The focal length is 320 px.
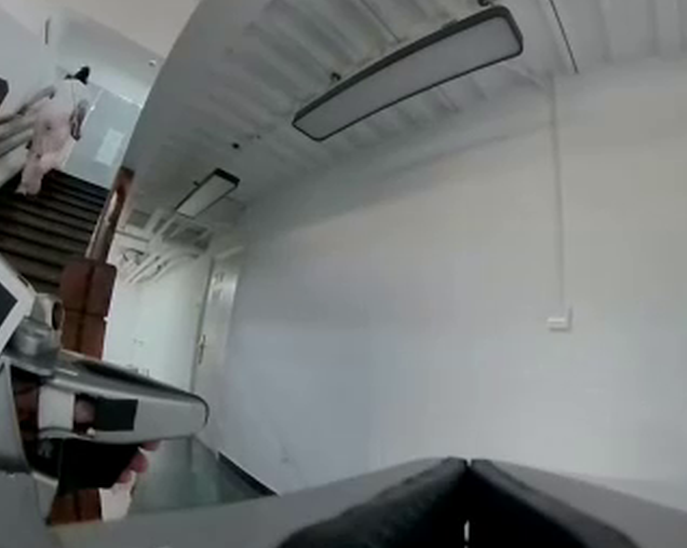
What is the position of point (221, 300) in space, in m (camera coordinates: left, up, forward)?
(1.354, -0.280, 3.780)

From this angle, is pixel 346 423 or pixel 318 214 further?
pixel 318 214

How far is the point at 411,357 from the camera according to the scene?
155.9 centimetres

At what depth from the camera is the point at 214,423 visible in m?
3.289

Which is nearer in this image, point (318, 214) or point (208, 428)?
point (318, 214)

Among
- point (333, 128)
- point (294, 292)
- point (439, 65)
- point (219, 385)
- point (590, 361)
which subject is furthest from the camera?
point (219, 385)

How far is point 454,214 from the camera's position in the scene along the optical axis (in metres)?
1.591

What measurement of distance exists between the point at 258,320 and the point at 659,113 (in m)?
3.085

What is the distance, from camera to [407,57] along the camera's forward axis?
3.863 ft

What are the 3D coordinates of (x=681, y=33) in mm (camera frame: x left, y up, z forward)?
(-1391, 1214, 787)

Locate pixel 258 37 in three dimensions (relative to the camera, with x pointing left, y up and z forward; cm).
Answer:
(54.5, 127.2, 169.8)

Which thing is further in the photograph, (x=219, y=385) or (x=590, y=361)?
(x=219, y=385)

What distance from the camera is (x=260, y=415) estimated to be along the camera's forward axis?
101.31 inches

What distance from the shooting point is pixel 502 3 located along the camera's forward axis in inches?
44.48

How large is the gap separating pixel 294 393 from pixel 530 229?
184.0cm

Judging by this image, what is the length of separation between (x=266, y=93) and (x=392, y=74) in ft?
3.759

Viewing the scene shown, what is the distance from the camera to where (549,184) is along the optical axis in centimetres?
122.4

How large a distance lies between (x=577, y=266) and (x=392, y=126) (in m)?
1.595

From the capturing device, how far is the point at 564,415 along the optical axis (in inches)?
36.40

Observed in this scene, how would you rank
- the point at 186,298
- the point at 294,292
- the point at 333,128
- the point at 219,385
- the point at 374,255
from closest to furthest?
the point at 333,128 < the point at 374,255 < the point at 294,292 < the point at 219,385 < the point at 186,298

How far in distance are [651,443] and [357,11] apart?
2210 mm

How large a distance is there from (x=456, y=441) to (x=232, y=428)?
2371 millimetres

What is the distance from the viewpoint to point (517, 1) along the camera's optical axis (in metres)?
1.090
